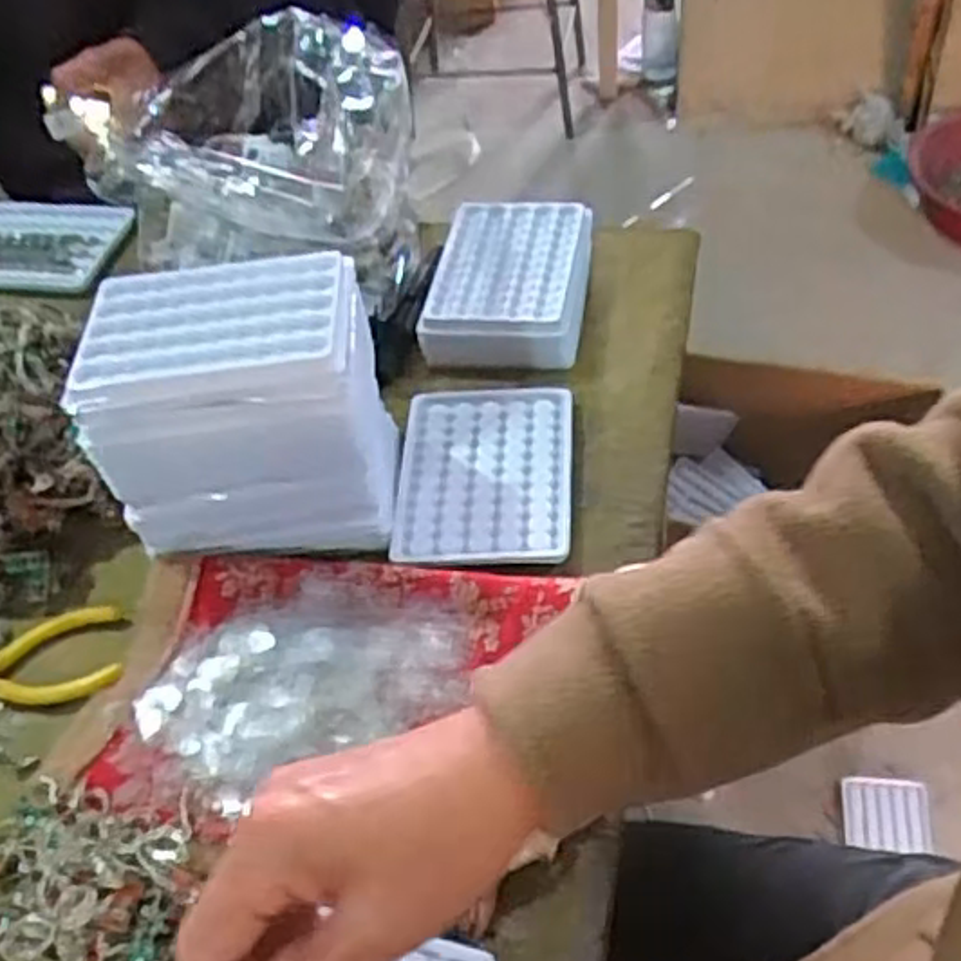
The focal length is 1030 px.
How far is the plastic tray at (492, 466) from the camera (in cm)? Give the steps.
Endpoints: (398, 477), (572, 477)
Actual size ≈ 9.8 cm
Apparent size = 572 − 398 = 174 px
Distance from the camera = focal length × actual size / apparent size = 1030 × 9.8 / 174 = 58.0 cm
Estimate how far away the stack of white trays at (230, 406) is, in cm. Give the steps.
Endpoints: (65, 412), (390, 414)
Actual size ≈ 16.9 cm
Apparent size = √((390 − 65)² + (414 − 412)²) = 325 px
Distance from the camera = focal length × actual size / apparent size = 1030 × 16.9 / 325 = 53.6 cm
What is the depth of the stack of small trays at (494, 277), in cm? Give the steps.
Endpoints: (428, 290), (587, 289)
Actual size ≈ 10.3 cm
Apparent size = √((587 − 428)² + (290 − 289)²) = 159 px
Distance from the camera = focal length × actual size / apparent size = 1030 × 10.3 / 159 = 66.7 cm
